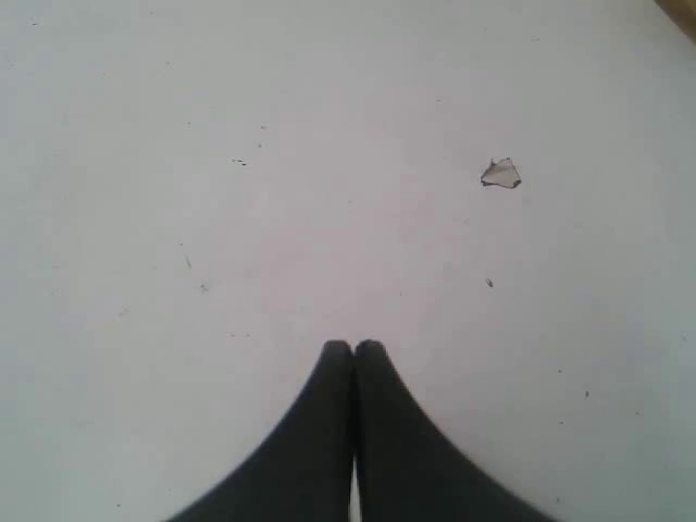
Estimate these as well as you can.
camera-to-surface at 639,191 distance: 27.0 cm
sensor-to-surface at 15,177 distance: 28.3 cm
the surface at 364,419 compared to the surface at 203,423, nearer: the surface at 364,419
